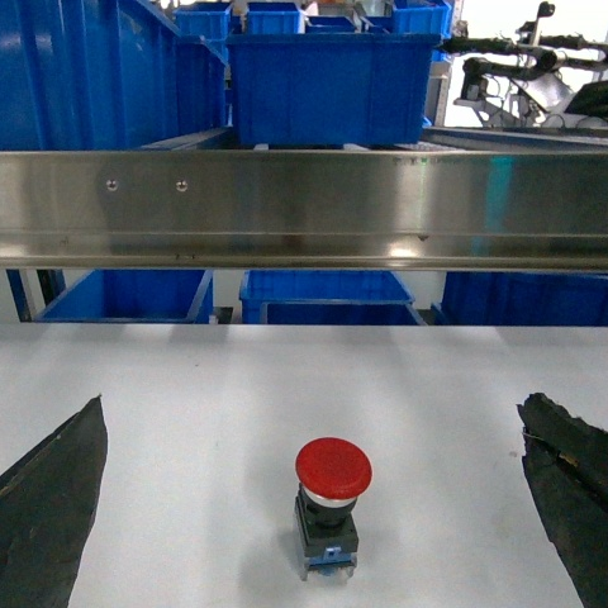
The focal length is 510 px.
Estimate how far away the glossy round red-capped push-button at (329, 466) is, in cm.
24.8
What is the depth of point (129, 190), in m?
0.41
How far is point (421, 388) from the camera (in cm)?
42.5
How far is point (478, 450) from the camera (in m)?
0.37
